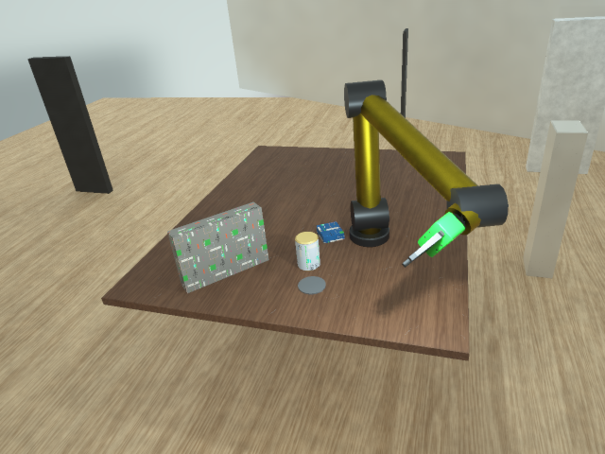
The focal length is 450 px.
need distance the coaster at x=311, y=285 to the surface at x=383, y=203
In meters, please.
About 0.38m.
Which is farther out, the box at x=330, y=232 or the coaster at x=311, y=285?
It would be the box.
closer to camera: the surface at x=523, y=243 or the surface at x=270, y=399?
The surface at x=270, y=399 sits closer.
